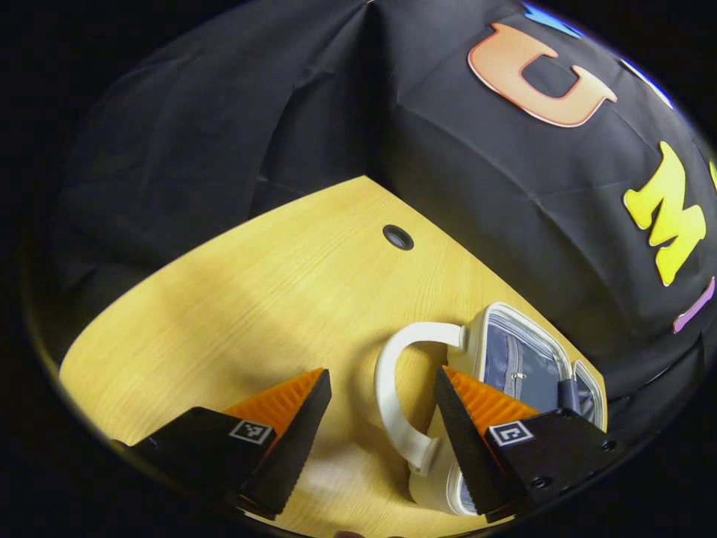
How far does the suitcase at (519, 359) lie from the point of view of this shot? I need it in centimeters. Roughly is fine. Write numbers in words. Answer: Twenty-one centimetres.
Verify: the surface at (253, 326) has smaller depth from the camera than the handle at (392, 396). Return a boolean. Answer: False
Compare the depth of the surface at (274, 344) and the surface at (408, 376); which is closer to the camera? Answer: The surface at (274, 344).
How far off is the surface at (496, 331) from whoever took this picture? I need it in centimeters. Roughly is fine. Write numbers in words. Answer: Twenty-one centimetres.
